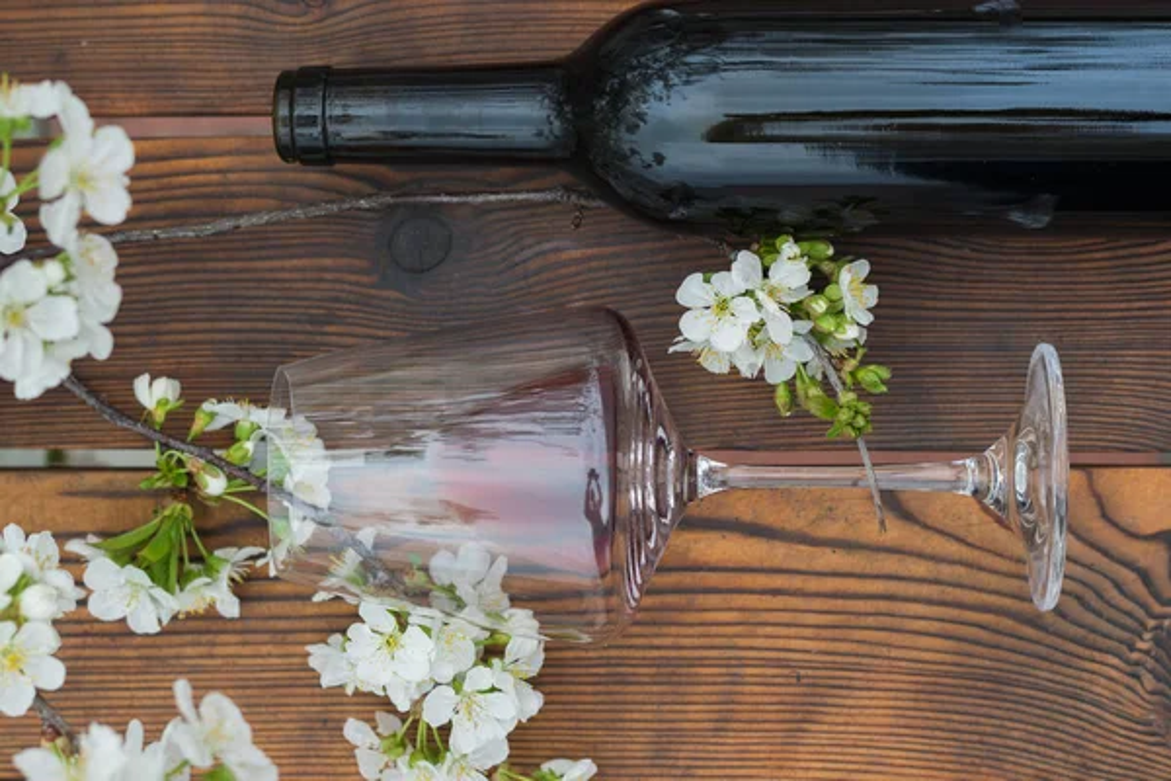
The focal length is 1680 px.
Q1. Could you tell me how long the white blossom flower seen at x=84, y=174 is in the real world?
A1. 1.3 inches

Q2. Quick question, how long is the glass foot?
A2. 3.0 inches

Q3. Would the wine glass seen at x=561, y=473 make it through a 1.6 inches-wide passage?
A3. no

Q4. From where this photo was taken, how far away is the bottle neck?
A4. 17.8 inches

